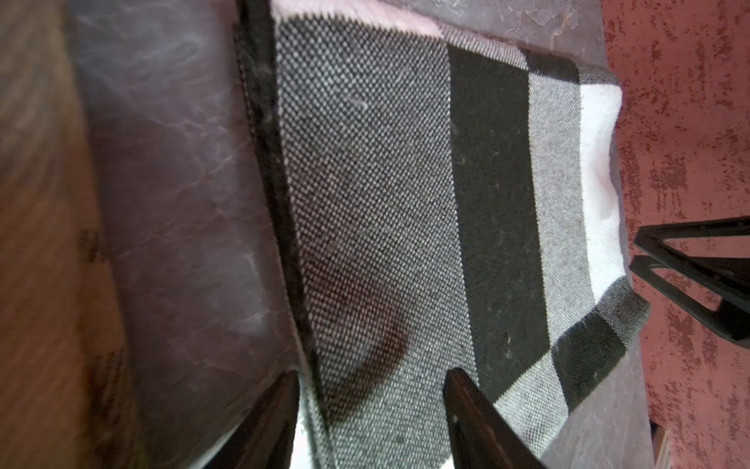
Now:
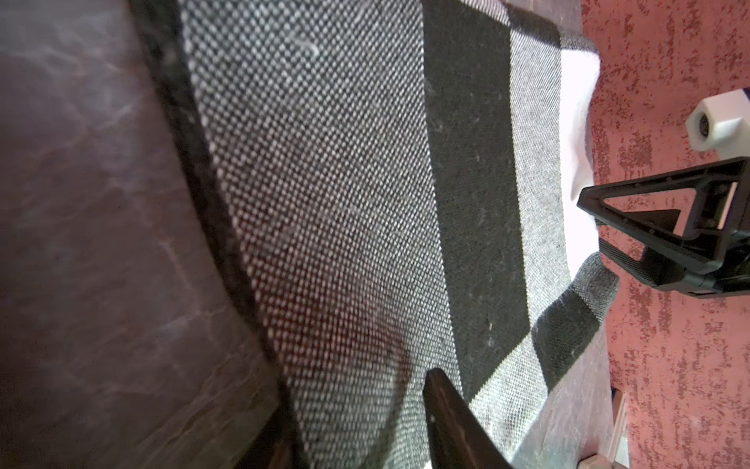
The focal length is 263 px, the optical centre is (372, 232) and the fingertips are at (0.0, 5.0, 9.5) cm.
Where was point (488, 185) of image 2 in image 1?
[507, 210]
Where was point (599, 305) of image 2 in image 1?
[626, 330]
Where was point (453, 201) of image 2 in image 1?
[473, 223]
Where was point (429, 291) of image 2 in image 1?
[451, 302]
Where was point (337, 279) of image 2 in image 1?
[363, 283]
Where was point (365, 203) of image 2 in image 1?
[397, 223]
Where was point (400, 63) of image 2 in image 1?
[431, 110]
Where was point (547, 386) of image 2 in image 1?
[568, 405]
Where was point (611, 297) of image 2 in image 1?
[640, 323]
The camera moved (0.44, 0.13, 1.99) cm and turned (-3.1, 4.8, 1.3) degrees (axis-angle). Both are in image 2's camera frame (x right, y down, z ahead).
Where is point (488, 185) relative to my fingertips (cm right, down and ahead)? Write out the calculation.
Same point in image 1: (507, 210)
Lens distortion: small, but non-square pixels can throw off triangulation
Depth by eye ≈ 13.3 cm
Right of the camera ≈ 5.8 cm
Down from the camera ≈ -2.2 cm
Offset = (right, down, depth) - fingertips = (5.8, -2.2, 13.3) - (0.0, 5.0, 9.5) = (5.8, -7.2, 3.8) cm
Is that point where the fingertips would close? no
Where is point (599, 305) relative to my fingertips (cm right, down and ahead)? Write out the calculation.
Same point in image 1: (626, 330)
Lens distortion: small
Without the rotation = (626, 330) rotated by (3.1, -4.8, -1.3) degrees = (585, 303)
Disparity in x = 585 - 599 = -14 px
Pixels from centre = 585 - 372 = 213 px
Depth = (focal length · move right - pixels from centre · move ahead) / disparity = (263 · 0.44 - 213 · 1.99) / (-14) = (115.72 - 423.87) / (-14) = -308.15 / (-14) = 22.0 cm
Right of the camera ≈ 19.1 cm
Down from the camera ≈ 5.8 cm
Offset = (right, down, depth) - fingertips = (19.1, 5.8, 22.0) - (0.0, 5.0, 9.5) = (19.1, 0.8, 12.5) cm
Is that point where the fingertips would close? no
